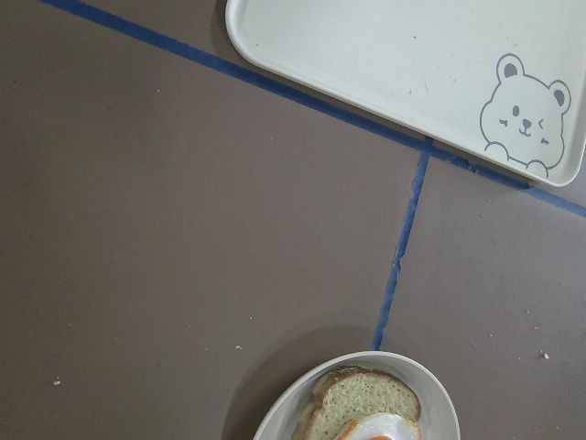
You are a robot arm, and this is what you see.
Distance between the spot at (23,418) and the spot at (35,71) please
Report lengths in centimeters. 23.1 cm.
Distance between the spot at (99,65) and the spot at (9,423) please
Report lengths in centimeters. 24.7 cm.
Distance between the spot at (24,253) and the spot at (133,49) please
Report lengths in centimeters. 15.6 cm.
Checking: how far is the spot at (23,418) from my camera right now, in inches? 11.2 in.
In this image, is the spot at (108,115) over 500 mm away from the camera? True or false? False.
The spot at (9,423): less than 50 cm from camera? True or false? True.
